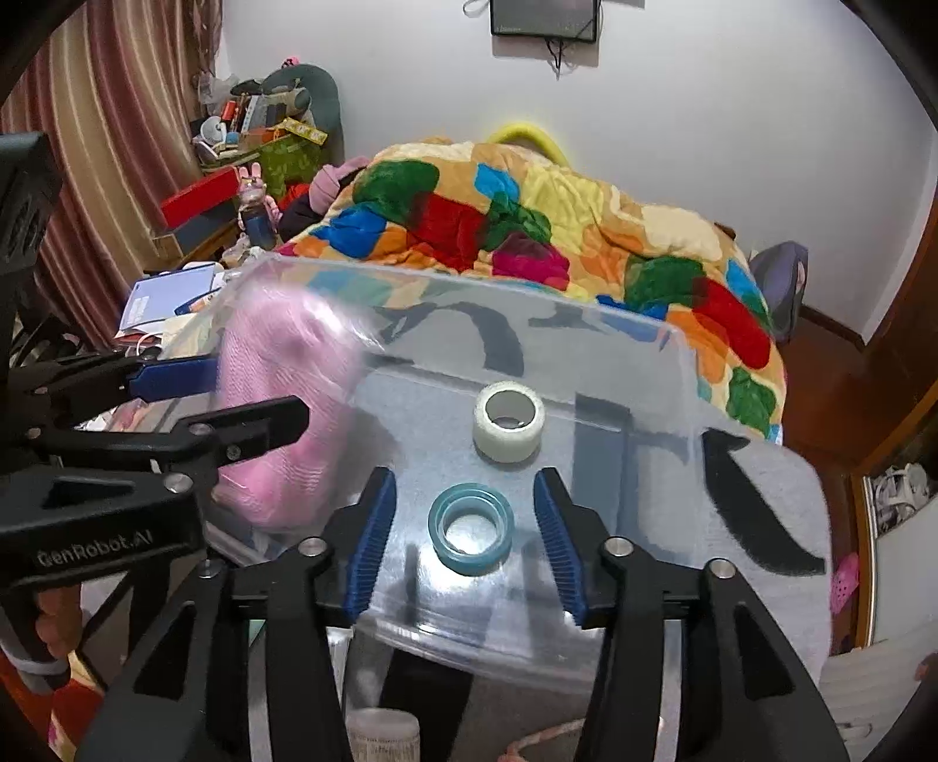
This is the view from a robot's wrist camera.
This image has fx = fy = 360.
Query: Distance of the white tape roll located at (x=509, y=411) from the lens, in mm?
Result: 192 mm.
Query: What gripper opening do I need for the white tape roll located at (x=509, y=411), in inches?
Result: 1.4 in.
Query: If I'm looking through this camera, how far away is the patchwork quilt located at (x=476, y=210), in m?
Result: 0.592 m.
